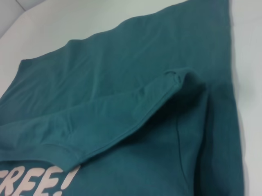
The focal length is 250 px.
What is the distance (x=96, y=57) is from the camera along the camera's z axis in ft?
1.60

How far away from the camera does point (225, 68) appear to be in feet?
1.00

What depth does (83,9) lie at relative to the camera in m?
0.75

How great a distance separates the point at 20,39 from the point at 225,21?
751mm

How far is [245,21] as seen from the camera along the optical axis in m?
0.35

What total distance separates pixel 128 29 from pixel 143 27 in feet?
0.13

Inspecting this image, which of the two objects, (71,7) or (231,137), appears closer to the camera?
(231,137)

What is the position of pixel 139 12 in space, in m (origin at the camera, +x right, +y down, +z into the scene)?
(0.013, -0.189, 0.541)

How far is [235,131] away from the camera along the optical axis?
244mm

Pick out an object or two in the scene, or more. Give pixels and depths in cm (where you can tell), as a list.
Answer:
- lettering (29, 184)
- blue shirt (143, 81): 36.7 cm

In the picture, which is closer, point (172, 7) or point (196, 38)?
point (196, 38)

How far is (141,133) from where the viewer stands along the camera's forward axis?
0.28 meters

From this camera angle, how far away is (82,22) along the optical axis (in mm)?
675

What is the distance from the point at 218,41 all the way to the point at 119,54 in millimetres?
180

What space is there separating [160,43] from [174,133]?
0.20m

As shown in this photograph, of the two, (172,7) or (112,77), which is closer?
(112,77)

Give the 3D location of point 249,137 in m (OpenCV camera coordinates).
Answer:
(0.108, 0.036, 0.233)

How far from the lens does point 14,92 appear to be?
57.9 centimetres
